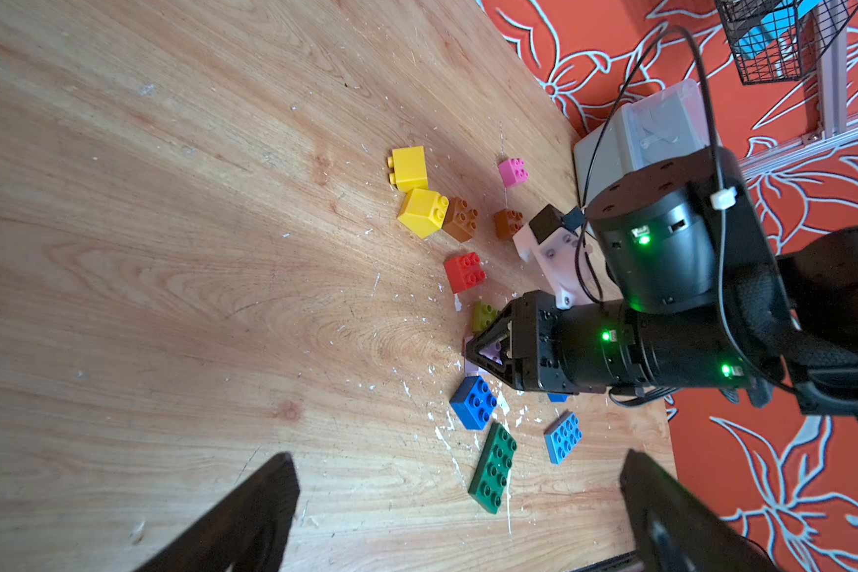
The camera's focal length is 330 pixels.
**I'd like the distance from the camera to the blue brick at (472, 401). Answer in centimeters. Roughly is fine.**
I'd say 29 cm.

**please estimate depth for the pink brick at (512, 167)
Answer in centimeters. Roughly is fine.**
44 cm from the camera.

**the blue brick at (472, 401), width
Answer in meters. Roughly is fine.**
About 0.04 m.

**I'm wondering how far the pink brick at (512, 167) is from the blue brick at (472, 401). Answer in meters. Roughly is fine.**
About 0.29 m.

